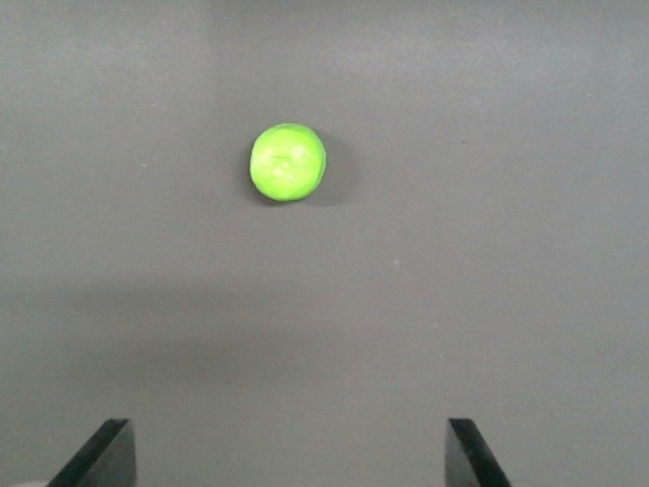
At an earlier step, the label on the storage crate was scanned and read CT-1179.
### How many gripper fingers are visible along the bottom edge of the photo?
Two

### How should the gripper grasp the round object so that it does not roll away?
Gently, centred around its sides

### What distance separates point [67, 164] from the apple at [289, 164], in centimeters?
25.2 centimetres.

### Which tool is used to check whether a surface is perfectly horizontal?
A spirit level

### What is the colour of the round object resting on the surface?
Bright green

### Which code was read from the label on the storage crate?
The code read from the storage crate was CT-1179.

